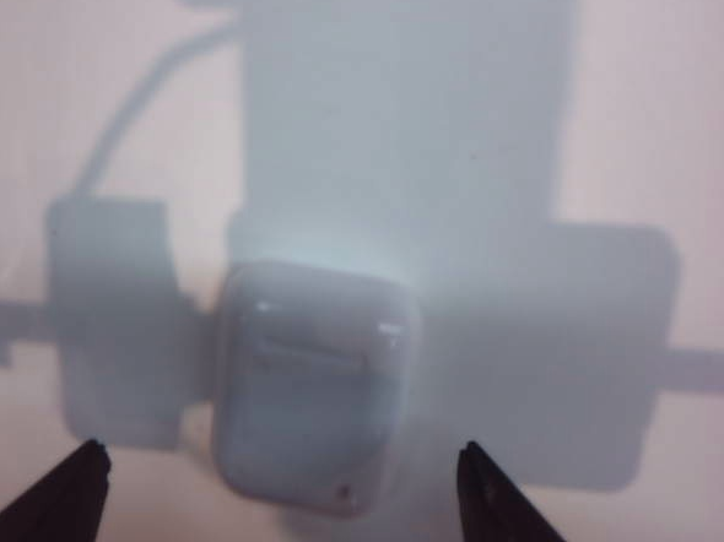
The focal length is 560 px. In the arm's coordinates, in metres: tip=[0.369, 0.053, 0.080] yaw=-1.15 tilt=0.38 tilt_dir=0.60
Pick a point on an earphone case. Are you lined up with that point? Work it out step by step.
Earphone case: pixel (313, 383)
Spot straight below the gripper: (309, 392)
Offset right in the picture ≈ 0.001 m
Offset up in the picture ≈ 0.002 m
Picture right, in the arm's axes = (cos(yaw), sin(yaw)) = (cos(-1.15), sin(-1.15)) = (0.408, -0.913)
Picture up, in the arm's axes = (-sin(yaw), cos(yaw)) = (0.913, 0.408)
Move = offset right × picture right + offset up × picture up = 0.001 × (0.408, -0.913) + 0.002 × (0.913, 0.408) = (0.002, 0.000) m
New position = tip + move = (0.369, 0.053) + (0.002, 0.000) = (0.371, 0.053) m
Length of the move = √(0.002² + 0.000²) = 0.002 m
Lined up (within 0.02 m)? 0.002 < 0.02, so yes
